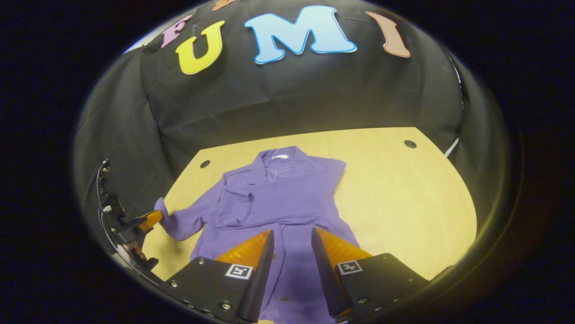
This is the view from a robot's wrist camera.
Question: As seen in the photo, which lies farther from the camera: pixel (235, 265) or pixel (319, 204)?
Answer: pixel (319, 204)

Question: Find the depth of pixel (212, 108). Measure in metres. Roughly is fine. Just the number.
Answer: 0.54

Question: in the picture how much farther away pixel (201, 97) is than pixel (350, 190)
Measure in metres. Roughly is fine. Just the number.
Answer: 0.16

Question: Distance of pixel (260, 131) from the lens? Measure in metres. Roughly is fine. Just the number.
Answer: 0.61

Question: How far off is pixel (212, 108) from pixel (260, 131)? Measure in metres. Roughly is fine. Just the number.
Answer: 0.26

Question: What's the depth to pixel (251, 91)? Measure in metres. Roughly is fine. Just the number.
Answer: 0.48

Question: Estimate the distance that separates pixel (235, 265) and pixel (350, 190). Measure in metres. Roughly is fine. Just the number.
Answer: 0.32

